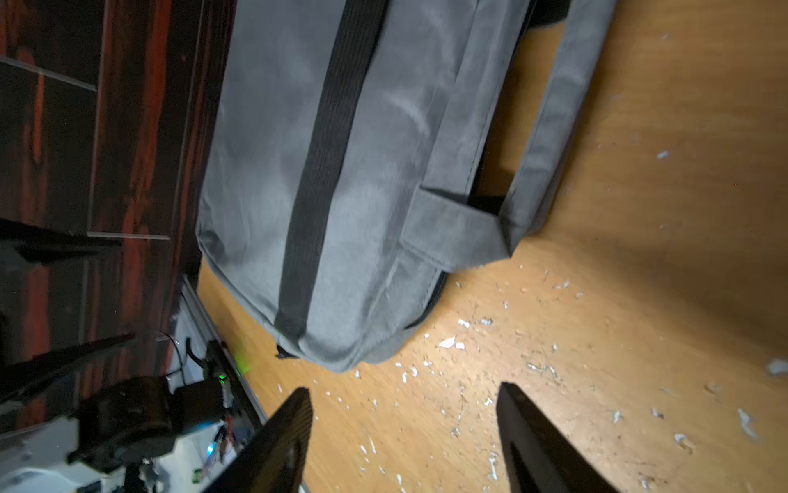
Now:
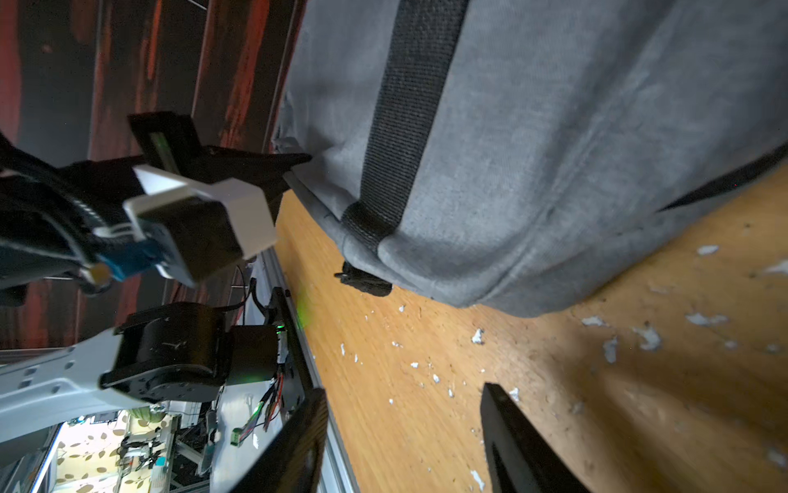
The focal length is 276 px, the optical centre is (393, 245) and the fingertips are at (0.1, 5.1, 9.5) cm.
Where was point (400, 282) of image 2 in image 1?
[312, 361]
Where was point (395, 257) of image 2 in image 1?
[307, 349]
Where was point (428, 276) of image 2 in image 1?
[324, 360]
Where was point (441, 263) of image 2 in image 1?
[328, 353]
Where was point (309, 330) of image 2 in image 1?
[249, 375]
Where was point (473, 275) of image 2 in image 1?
[341, 360]
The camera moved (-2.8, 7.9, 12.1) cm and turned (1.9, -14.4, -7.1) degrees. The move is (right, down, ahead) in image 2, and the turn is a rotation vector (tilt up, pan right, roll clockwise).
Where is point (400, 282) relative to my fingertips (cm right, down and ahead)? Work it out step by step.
In image 1: (312, 361)
Lens distortion: small, but non-square pixels can throw off triangulation
Estimated depth ≈ 13.1 cm
Right of the camera ≈ 0.3 cm
Down from the camera ≈ 1.6 cm
Offset = (right, down, depth) - fingertips = (0.3, 1.6, 13.1) - (0.1, 5.1, 9.5) = (0.2, -3.5, 3.6) cm
Between the fingers? no
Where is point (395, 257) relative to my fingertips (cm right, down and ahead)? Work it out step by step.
In image 1: (307, 349)
Lens distortion: small, but non-square pixels can throw off triangulation
Estimated depth ≈ 12.2 cm
Right of the camera = (x - centre x) * depth / focal length = (395 - 393) * 12.2 / 276 = 0.1 cm
Down from the camera = (y - centre y) * depth / focal length = (257 - 245) * 12.2 / 276 = 0.5 cm
Offset = (right, down, depth) - fingertips = (0.1, 0.5, 12.2) - (0.1, 5.1, 9.5) = (0.0, -4.6, 2.7) cm
Between the fingers? no
